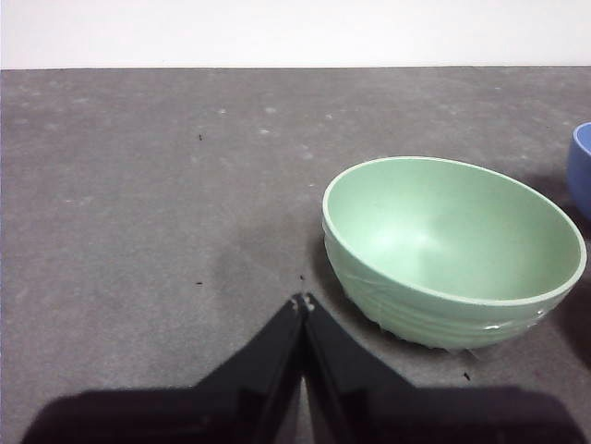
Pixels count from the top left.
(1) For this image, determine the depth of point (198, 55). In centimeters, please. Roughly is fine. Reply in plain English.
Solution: Approximately 73 cm.
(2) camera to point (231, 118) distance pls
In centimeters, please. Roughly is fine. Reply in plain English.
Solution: Roughly 56 cm.
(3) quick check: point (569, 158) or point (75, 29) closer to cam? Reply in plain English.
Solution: It looks like point (569, 158) is nearer.
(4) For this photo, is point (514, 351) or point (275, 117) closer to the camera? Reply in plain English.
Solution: I'd say point (514, 351).
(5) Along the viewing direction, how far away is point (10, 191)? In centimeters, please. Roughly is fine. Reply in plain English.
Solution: Roughly 38 cm.
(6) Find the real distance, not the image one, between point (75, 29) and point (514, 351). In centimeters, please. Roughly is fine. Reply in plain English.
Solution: Around 75 cm, point to point.
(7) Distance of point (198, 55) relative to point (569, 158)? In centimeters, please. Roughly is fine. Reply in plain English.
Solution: Straight line: 60 cm.
